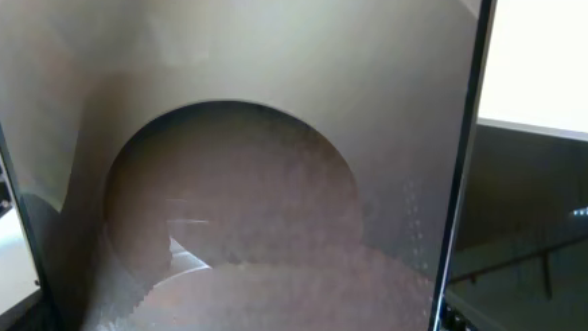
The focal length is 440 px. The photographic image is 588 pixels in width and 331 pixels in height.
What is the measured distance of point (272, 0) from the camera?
6.7 cm

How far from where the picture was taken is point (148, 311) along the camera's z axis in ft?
0.287

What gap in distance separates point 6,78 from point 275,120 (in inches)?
1.83

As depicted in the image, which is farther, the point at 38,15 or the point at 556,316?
the point at 556,316

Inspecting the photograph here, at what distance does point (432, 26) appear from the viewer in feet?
0.232

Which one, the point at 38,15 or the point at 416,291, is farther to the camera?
the point at 416,291

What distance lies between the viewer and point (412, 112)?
7.7 centimetres

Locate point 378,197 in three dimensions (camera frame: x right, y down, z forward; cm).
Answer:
(1.6, 0.6, 8.4)

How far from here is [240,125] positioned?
0.252ft

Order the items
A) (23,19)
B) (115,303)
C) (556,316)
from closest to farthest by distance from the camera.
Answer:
(23,19) → (115,303) → (556,316)

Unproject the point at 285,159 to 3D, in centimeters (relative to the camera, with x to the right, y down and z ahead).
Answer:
(-0.2, -0.1, 8.0)

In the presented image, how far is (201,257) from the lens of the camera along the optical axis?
86 millimetres

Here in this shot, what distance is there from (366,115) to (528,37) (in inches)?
23.12

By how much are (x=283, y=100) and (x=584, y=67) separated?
1.787 feet

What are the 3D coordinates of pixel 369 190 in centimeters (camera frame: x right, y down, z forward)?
(1.4, 0.5, 8.3)

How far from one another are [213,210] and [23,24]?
4.5cm

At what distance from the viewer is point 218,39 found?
69 mm

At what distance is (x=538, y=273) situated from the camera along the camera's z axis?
9.849ft

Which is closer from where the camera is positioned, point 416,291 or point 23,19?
point 23,19

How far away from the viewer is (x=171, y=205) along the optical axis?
82mm

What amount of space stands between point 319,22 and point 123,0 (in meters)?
0.031

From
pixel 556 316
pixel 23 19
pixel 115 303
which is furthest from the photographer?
pixel 556 316

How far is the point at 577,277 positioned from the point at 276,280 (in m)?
3.417
